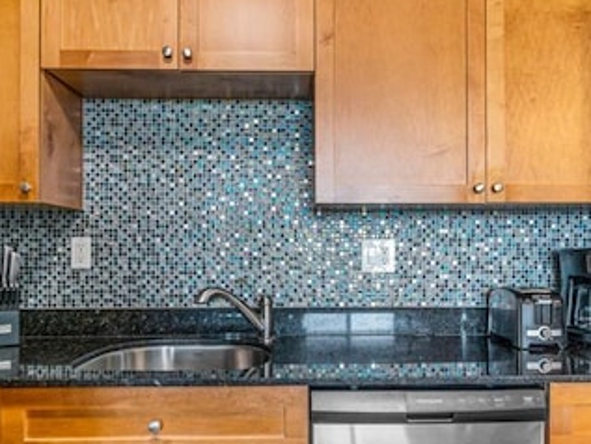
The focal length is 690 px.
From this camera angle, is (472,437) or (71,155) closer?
(472,437)

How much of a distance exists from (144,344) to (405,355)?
80cm

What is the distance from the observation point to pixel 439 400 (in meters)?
1.56

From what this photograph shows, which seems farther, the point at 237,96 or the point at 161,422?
the point at 237,96

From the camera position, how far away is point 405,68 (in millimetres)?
1937

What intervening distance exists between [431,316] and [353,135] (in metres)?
0.67

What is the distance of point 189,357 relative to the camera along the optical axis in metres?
2.14

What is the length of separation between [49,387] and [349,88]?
110 centimetres

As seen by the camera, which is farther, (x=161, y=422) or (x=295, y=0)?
(x=295, y=0)

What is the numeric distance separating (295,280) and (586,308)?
2.95 ft

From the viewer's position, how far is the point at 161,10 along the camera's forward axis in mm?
1930

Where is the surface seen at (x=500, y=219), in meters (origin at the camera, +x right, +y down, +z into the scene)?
(0.67, -0.01, 2.24)

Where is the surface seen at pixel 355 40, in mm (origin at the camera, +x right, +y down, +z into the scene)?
(167, -503, 1939)

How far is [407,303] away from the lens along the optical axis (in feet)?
7.29

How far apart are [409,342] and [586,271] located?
1.86 feet

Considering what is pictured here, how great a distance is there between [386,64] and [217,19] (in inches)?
19.1

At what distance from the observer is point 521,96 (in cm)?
195

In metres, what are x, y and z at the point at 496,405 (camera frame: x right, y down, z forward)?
(0.47, 0.43, 1.56)

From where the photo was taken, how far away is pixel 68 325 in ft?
7.16

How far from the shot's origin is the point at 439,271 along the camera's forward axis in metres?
2.23

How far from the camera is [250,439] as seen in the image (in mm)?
1568
